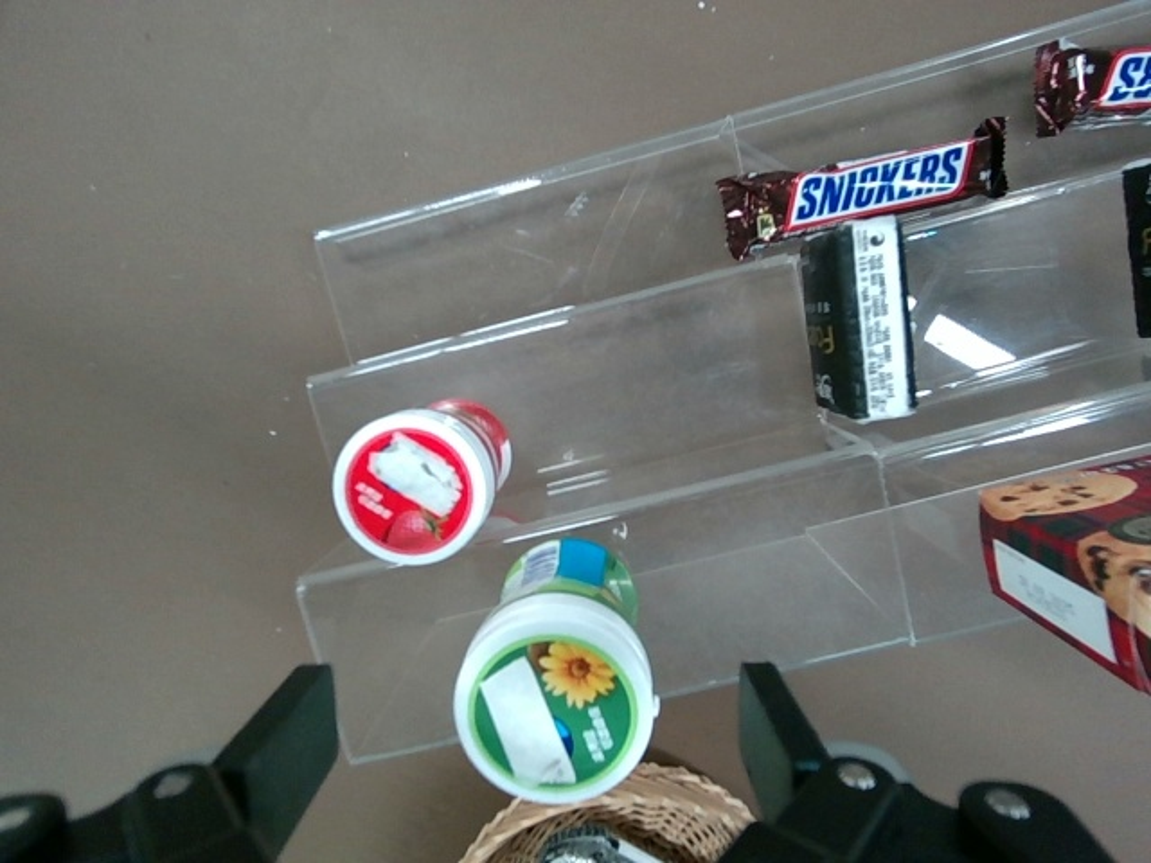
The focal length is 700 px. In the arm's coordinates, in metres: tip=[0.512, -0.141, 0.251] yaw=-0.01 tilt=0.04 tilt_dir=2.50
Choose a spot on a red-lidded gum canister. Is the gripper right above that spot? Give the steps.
Red-lidded gum canister: pixel (412, 484)
Going straight down, the gripper lands at: (552, 614)
Gap right in the picture ≈ -0.053 m
Gap up in the picture ≈ 0.026 m
Picture right, in the arm's axes = (cos(yaw), sin(yaw)) = (cos(-0.01), sin(-0.01)) = (1.000, -0.010)
Picture up, in the arm's axes = (-sin(yaw), cos(yaw)) = (0.010, 1.000)
Move = gap right * picture right + gap up * picture up = -0.053 * (1.000, -0.010) + 0.026 * (0.010, 1.000) = (-0.053, 0.027) m
New position = tip + move = (0.512, -0.141) + (-0.053, 0.027) = (0.459, -0.114) m
Length of the move = sqrt((-0.053)^2 + 0.027^2) = 0.059 m
Lined up (within 0.02 m)? 0.059 >= 0.02, so no
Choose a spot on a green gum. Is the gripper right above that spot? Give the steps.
Green gum: pixel (553, 691)
Going straight down, the gripper lands at: (552, 614)
Gap right in the picture ≈ -0.001 m
Gap up in the picture ≈ -0.019 m
Picture right, in the arm's axes = (cos(yaw), sin(yaw)) = (cos(-0.01), sin(-0.01)) = (1.000, -0.010)
Picture up, in the arm's axes = (-sin(yaw), cos(yaw)) = (0.010, 1.000)
Move = gap right * picture right + gap up * picture up = -0.001 * (1.000, -0.010) + (-0.019) * (0.010, 1.000) = (-0.001, -0.019) m
New position = tip + move = (0.512, -0.141) + (-0.001, -0.019) = (0.511, -0.160) m
Length of the move = sqrt((-0.001)^2 + (-0.019)^2) = 0.019 m
Lined up (within 0.02 m)? 0.019 < 0.02, so yes
